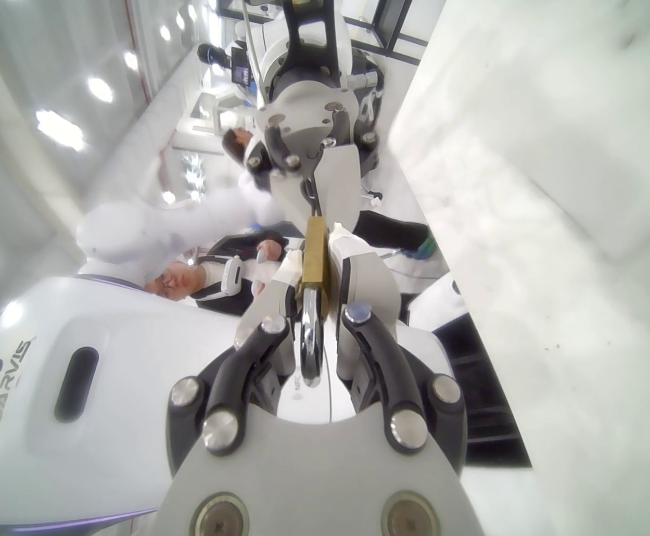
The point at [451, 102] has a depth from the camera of 32.4 cm.
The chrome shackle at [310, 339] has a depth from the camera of 8.9 cm.
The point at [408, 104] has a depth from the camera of 43.6 cm.
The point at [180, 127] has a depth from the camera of 405.3 cm.
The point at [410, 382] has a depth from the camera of 6.8 cm.
